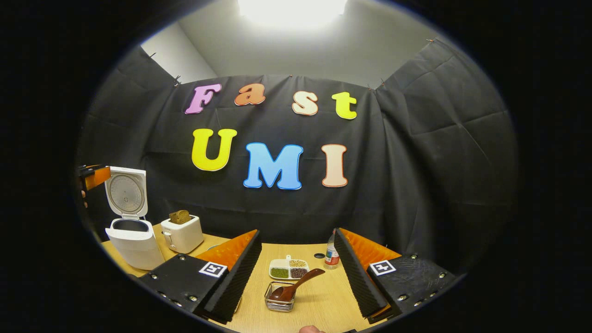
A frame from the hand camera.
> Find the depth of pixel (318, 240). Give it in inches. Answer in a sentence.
The distance from the camera to pixel (318, 240) is 33.7 in.
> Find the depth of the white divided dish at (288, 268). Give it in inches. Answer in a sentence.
The distance from the camera to the white divided dish at (288, 268) is 18.2 in.
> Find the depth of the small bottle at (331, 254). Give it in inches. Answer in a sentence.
The distance from the camera to the small bottle at (331, 254) is 18.5 in.
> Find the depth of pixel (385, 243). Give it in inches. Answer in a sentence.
The distance from the camera to pixel (385, 243) is 29.0 in.
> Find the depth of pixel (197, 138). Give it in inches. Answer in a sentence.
The distance from the camera to pixel (197, 138) is 33.0 in.
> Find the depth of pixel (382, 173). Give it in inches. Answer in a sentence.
The distance from the camera to pixel (382, 173) is 34.6 in.
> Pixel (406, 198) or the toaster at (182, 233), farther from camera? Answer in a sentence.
Between pixel (406, 198) and the toaster at (182, 233), the one lying at greater depth is pixel (406, 198).
